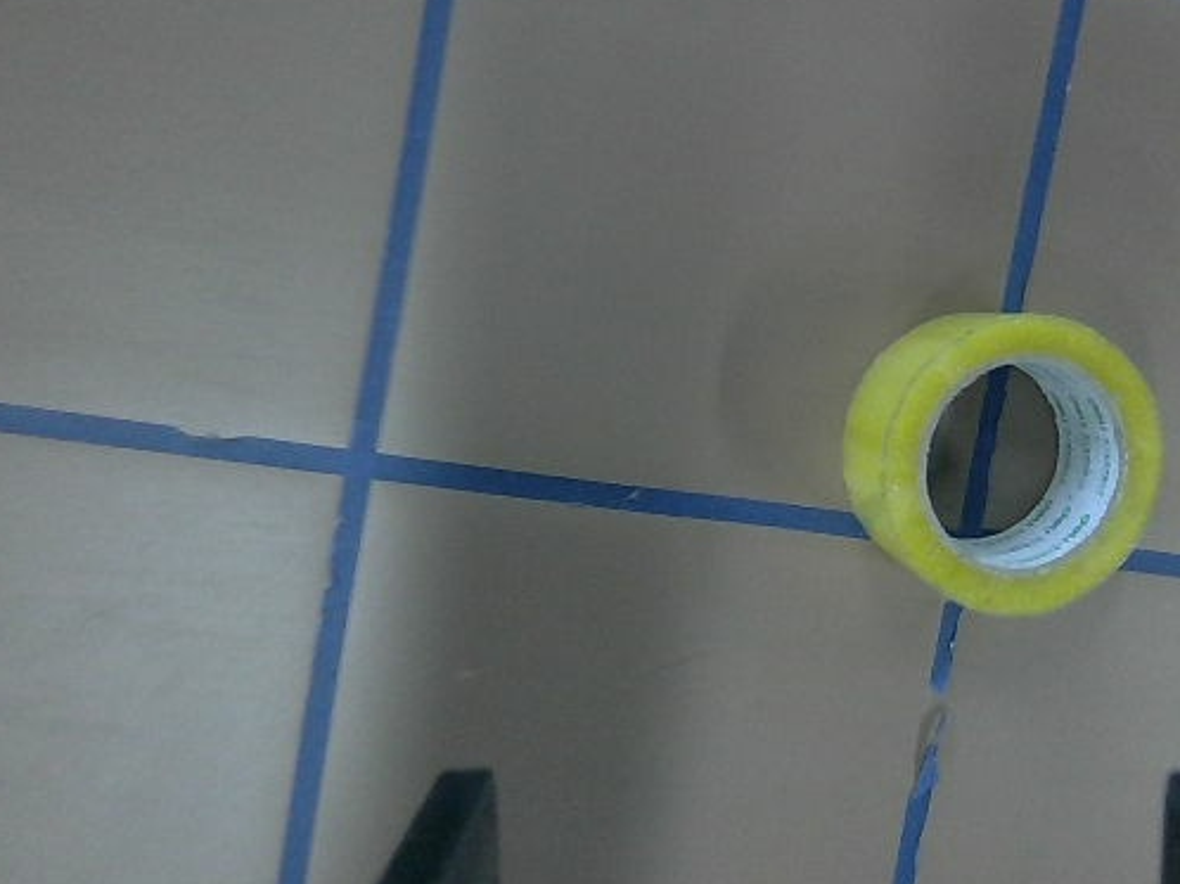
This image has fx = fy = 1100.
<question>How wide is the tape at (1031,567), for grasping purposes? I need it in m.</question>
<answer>0.119 m, roughly.</answer>
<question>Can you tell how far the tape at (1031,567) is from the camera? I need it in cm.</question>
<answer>41.2 cm or so.</answer>
